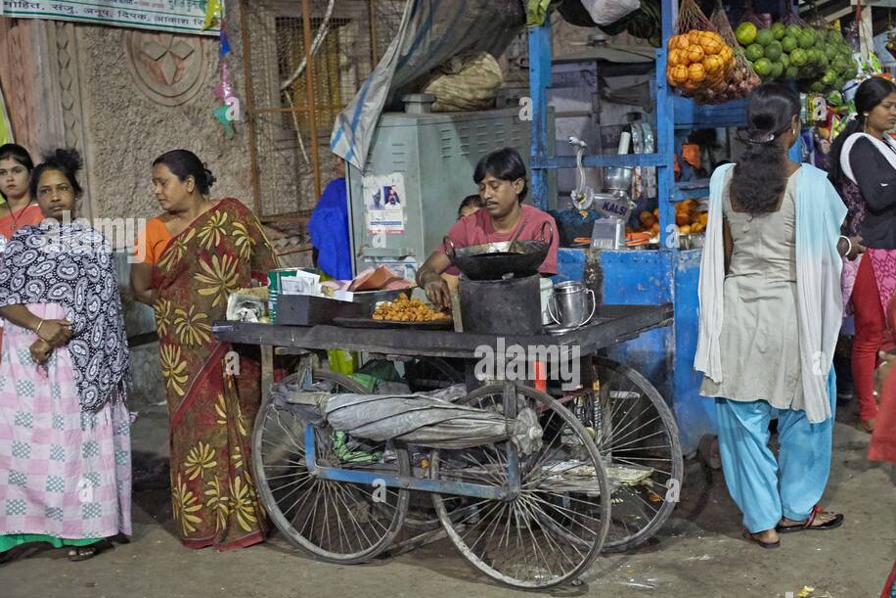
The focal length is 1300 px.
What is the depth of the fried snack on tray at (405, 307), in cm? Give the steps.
Edges: (372, 315), (448, 315)
Real size ≈ 31.7 cm
Size in the image = 448 − 372 = 76 px
Depth = focal length × real size / size in the image = 1300 × 31.7 / 76 = 542.2 cm
